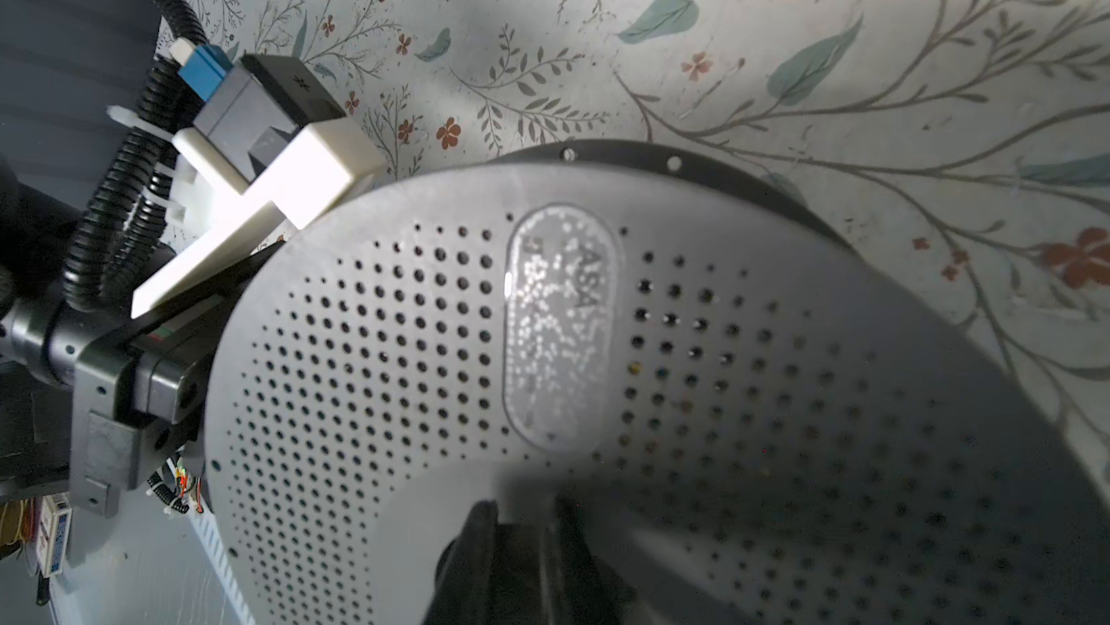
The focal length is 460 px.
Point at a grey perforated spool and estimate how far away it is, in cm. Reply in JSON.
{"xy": [781, 508], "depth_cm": 8.2}
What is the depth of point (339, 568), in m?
0.116
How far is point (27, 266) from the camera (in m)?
0.160
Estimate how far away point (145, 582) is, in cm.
47.9
